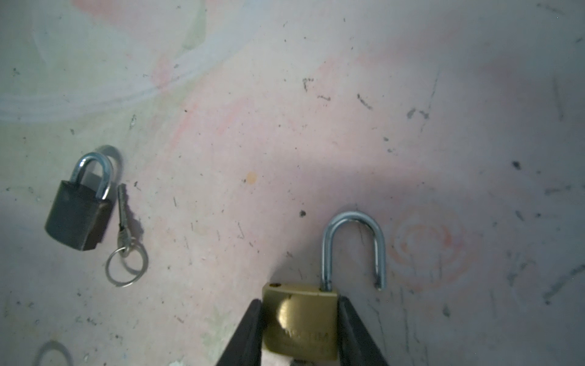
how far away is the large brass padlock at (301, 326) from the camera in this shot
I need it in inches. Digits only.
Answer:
3.4
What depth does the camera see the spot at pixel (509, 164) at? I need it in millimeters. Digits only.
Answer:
89
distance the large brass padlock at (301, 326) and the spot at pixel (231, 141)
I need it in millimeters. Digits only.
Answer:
92
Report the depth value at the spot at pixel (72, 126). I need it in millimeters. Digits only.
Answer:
136
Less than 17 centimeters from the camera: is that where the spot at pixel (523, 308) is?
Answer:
Yes.
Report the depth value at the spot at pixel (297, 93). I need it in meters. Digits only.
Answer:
0.109
